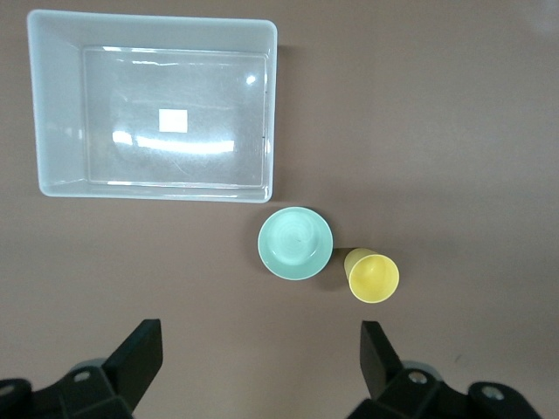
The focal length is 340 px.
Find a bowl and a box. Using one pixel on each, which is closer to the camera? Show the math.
Bowl: pixel (296, 243), depth ≈ 57.9 cm
Box: pixel (55, 114), depth ≈ 47.7 cm
Depths: 47.7 < 57.9
Answer: box
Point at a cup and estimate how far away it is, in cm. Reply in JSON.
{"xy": [373, 275], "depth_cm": 54.7}
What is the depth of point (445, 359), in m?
0.616
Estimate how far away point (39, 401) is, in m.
0.100
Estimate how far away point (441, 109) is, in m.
0.558
